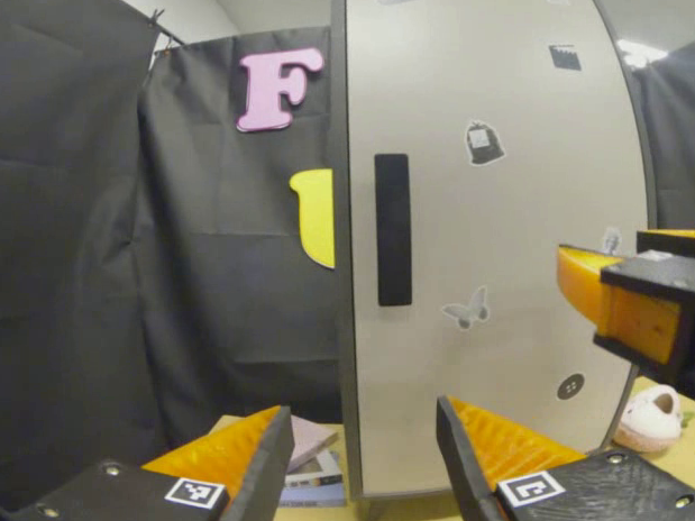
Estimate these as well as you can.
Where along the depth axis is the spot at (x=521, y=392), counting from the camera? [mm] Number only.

364

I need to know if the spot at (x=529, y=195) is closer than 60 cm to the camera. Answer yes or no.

yes

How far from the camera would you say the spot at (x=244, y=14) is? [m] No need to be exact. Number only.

2.34

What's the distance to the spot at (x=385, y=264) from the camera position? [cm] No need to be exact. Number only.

34

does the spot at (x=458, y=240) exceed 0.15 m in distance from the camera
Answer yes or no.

yes

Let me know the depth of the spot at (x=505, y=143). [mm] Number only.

324

